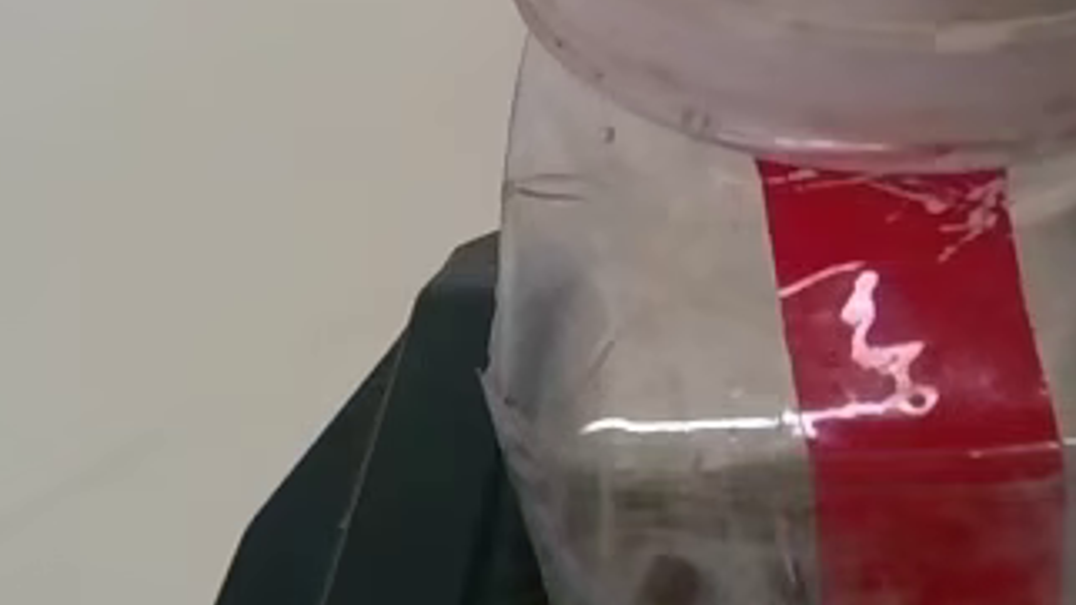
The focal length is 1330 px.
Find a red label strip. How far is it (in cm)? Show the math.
Location: (927, 409)
Endpoints: (819, 550), (1059, 528)
Apparent size = sqrt((1059 - 819)^2 + (550 - 528)^2) = 241 px
True size: about 1.1 cm
Distance from the camera = focal length * true size / apparent size = 1330 * 1.1 / 241 = 6.1 cm
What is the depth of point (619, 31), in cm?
6.1
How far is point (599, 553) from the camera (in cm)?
6.2
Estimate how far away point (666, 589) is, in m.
0.061
